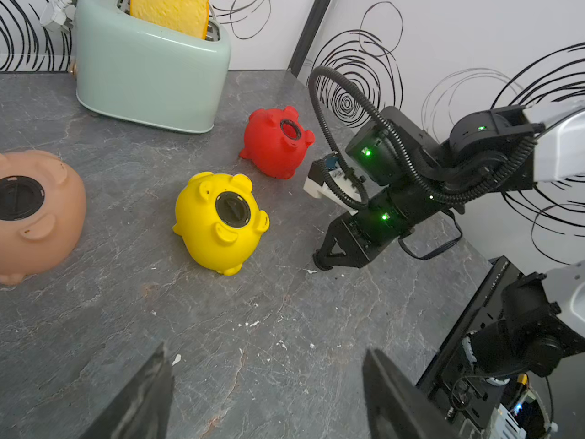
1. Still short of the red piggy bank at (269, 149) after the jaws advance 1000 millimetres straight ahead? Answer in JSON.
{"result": false}
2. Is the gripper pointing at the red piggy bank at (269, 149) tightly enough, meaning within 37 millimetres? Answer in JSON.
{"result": false}
